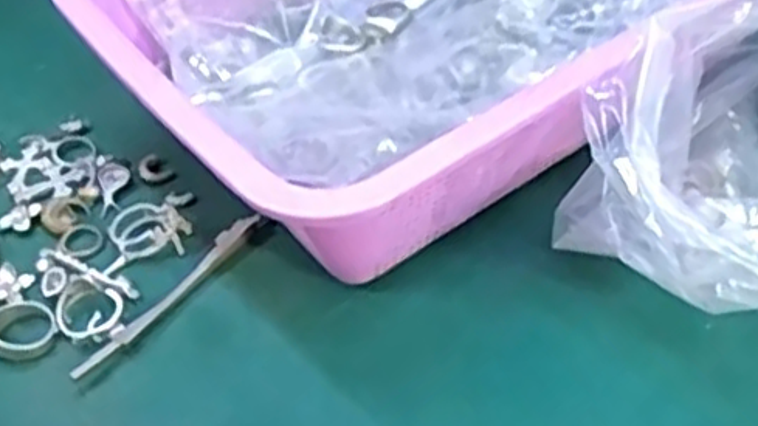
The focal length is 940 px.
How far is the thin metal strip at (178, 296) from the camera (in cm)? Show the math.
Endpoints: (78, 382), (259, 215)
Actual size ≈ 10.2 cm
Apparent size = sqrt((259 - 78)^2 + (382 - 215)^2) = 246 px
Depth = focal length * actual size / apparent size = 940 * 10.2 / 246 = 39.0 cm
